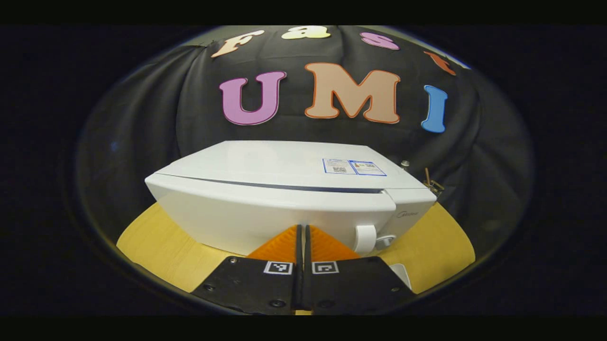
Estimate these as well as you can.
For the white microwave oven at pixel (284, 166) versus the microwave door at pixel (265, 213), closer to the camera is the microwave door.
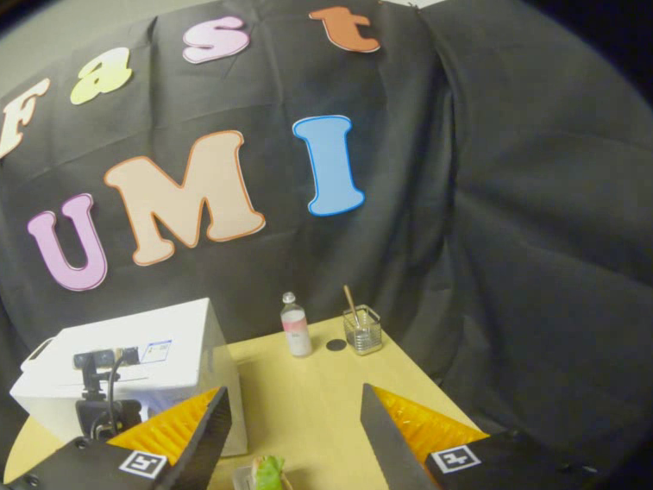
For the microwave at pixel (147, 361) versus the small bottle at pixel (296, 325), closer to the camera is the microwave.
